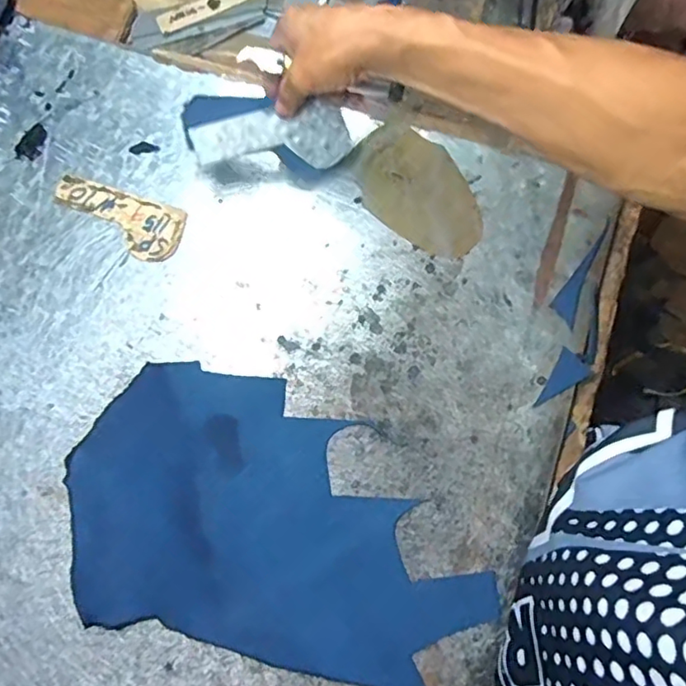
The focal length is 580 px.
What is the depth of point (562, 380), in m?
0.488
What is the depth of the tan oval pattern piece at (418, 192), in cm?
53.7
